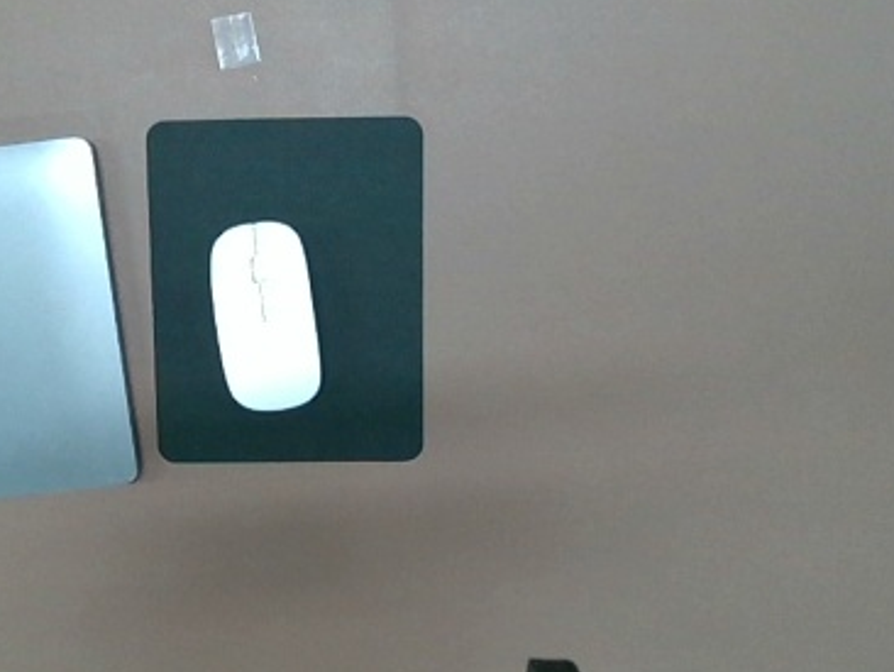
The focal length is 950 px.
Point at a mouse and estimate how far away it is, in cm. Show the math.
Pixel: (260, 277)
Opposite edges: (253, 224), (276, 408)
Size in the image = √((276 − 253)² + (408 − 224)²) = 185 px
True size ≈ 11.0 cm
Depth = focal length × true size / size in the image = 950 × 11.0 / 185 = 56.5 cm
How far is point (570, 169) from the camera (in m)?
0.556
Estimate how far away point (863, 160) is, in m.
0.550
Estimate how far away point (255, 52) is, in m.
0.551
